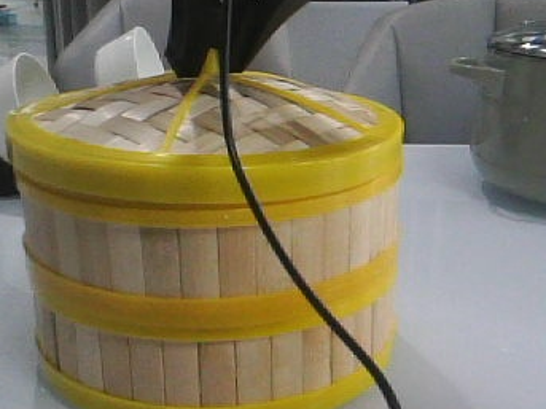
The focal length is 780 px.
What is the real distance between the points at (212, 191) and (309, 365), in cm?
10.7
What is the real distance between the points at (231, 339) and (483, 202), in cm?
44.9
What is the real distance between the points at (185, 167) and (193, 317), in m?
0.072
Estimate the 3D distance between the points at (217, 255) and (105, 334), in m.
0.075
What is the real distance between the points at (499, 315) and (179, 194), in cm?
27.6
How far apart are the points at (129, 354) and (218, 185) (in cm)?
10.0
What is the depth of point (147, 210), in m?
0.356
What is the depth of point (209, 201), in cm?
35.1
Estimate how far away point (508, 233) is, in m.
0.689
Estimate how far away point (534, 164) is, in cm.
68.3
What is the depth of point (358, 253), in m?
0.398
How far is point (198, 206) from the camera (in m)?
0.352
